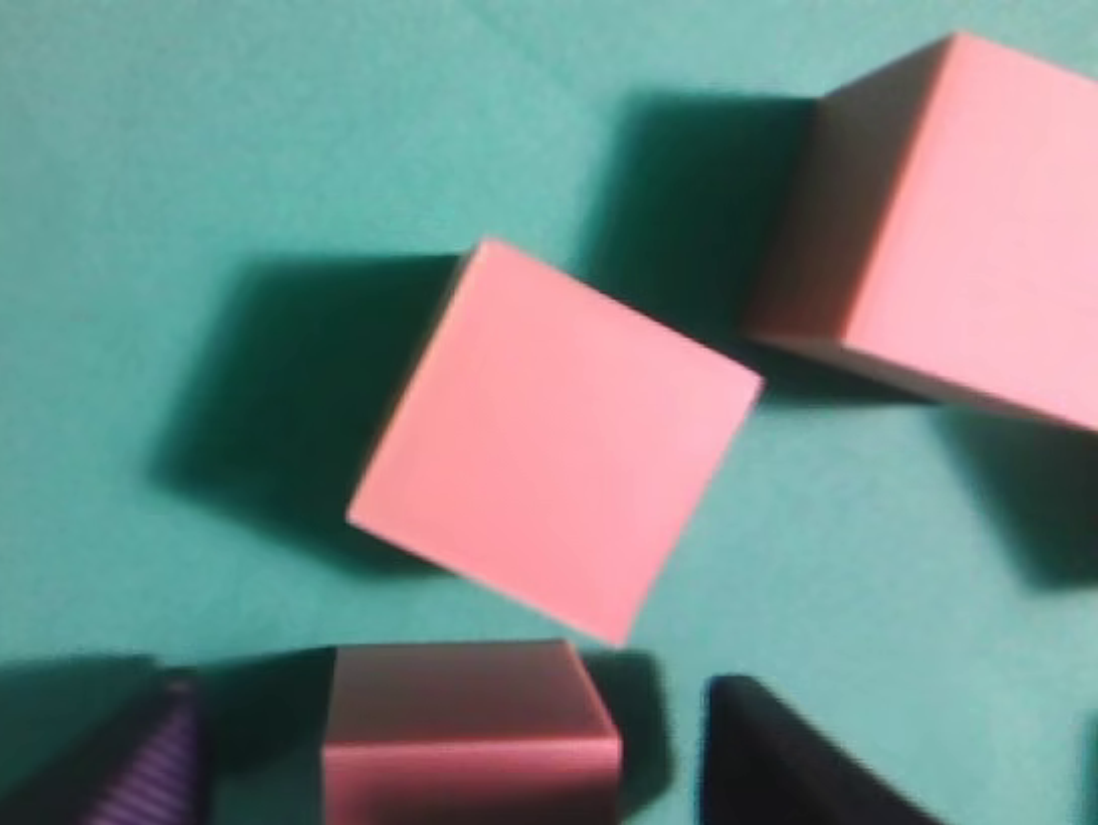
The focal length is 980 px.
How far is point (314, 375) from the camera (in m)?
0.123
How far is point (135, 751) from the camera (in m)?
0.093
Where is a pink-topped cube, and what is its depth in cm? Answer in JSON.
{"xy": [545, 457], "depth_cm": 9.4}
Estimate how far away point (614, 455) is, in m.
0.094
